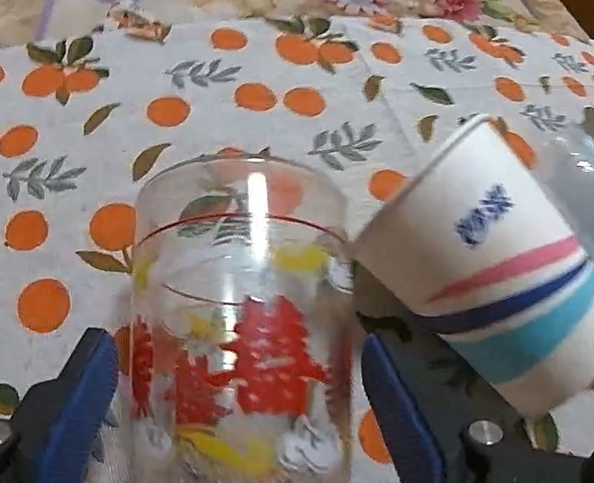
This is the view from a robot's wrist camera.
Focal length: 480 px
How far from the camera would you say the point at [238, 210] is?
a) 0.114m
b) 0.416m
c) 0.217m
a
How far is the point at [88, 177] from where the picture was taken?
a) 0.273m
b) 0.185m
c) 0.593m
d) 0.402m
b
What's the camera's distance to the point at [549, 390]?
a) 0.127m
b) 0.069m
a
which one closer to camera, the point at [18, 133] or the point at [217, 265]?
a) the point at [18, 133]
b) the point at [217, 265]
b
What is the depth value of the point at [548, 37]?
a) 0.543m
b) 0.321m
b
